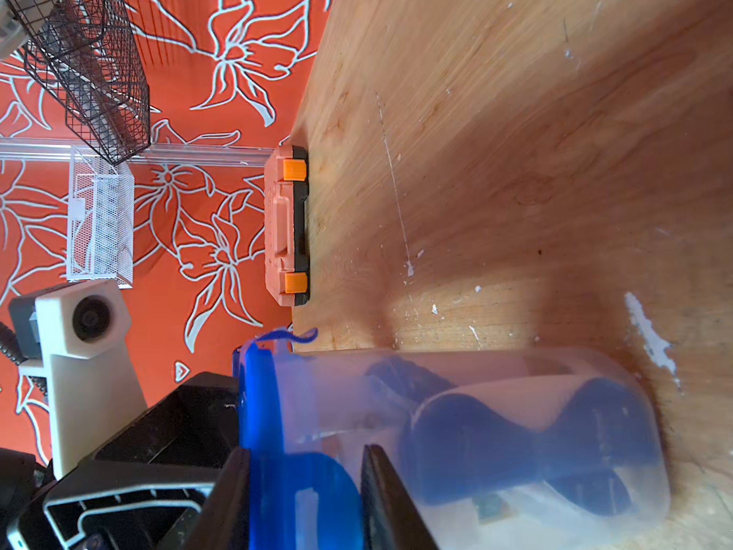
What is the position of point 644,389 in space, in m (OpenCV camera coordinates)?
(0.101, 0.039, 0.154)

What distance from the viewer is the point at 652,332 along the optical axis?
0.493 ft

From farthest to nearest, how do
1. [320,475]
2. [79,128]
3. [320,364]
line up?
[79,128]
[320,364]
[320,475]

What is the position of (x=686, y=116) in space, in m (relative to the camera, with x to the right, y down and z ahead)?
(0.105, -0.050, 0.137)

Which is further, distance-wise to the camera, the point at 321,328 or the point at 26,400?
the point at 26,400

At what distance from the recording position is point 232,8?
485mm

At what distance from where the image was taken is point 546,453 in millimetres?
126

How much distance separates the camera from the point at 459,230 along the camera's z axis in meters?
0.249

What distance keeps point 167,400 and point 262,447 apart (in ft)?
0.437

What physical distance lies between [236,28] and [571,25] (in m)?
0.518

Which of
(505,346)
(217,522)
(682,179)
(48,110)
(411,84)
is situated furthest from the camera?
(48,110)

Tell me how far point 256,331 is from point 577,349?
0.752 metres

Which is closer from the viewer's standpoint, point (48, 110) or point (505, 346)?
point (505, 346)

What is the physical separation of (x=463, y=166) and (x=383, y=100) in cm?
14.4

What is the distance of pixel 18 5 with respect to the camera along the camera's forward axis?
9.69 inches

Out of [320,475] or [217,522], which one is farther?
[320,475]

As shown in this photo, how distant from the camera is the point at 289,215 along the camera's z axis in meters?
0.615

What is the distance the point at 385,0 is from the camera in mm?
332

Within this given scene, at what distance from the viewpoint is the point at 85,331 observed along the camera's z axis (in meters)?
0.163

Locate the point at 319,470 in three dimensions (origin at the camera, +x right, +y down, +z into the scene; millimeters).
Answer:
(-12, 45, 89)

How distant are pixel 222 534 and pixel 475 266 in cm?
20.2

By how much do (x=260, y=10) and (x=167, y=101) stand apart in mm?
282

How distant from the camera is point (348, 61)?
0.425 m
